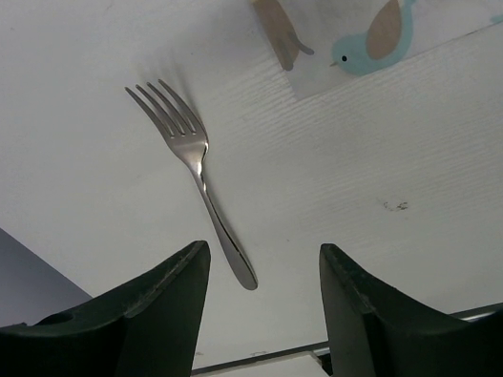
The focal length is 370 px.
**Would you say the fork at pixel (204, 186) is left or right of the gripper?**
left

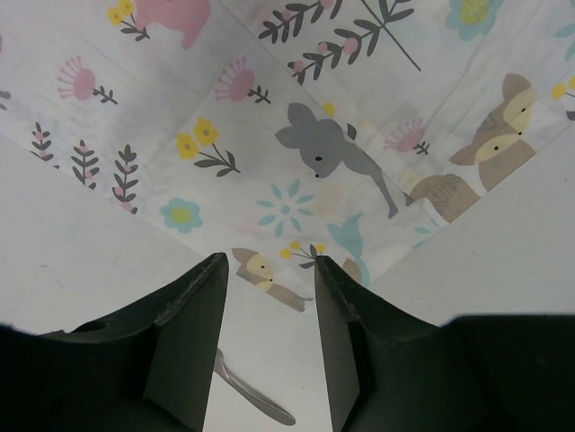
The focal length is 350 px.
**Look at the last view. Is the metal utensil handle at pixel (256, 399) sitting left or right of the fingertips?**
left

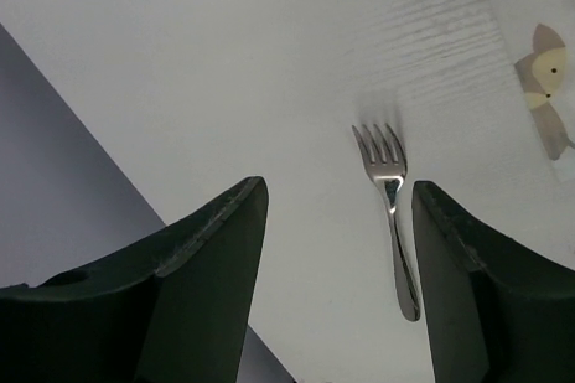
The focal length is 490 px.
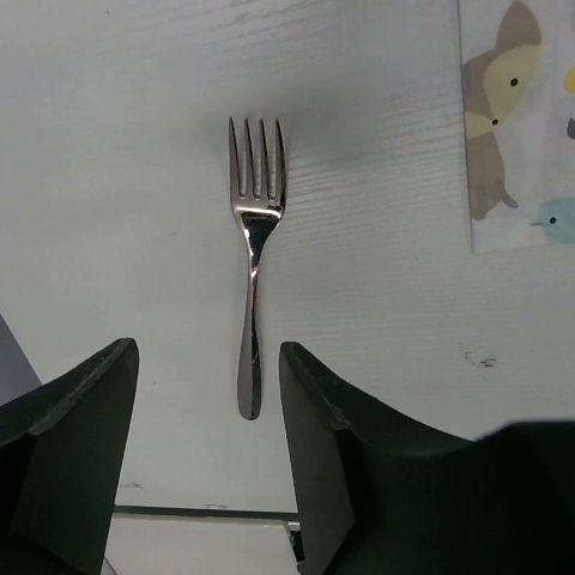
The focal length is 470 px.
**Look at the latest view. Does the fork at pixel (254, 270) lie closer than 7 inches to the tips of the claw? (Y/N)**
Y

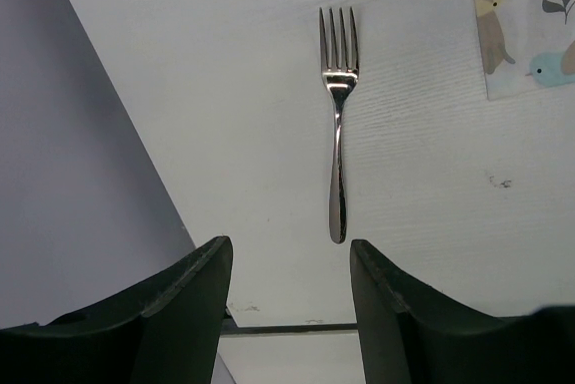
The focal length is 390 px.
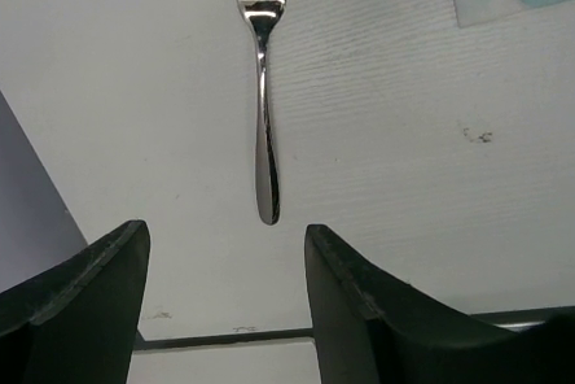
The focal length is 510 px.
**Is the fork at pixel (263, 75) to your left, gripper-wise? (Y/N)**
N

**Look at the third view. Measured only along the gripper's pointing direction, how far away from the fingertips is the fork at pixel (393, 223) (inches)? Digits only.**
2.9

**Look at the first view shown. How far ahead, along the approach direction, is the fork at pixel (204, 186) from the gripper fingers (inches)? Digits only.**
3.3

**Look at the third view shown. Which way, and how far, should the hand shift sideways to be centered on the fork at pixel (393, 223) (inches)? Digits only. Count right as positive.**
1.1

